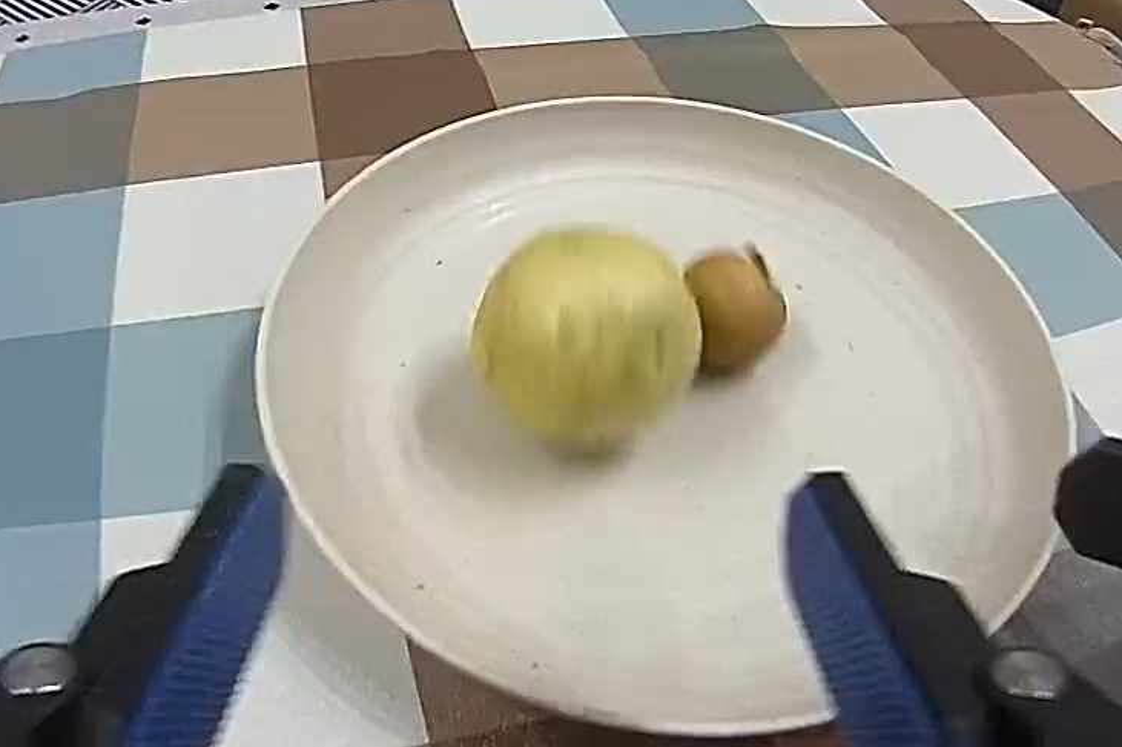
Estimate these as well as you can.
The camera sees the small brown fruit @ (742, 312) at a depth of 22.8 centimetres.
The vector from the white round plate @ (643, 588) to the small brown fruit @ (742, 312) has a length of 7.3 centimetres.
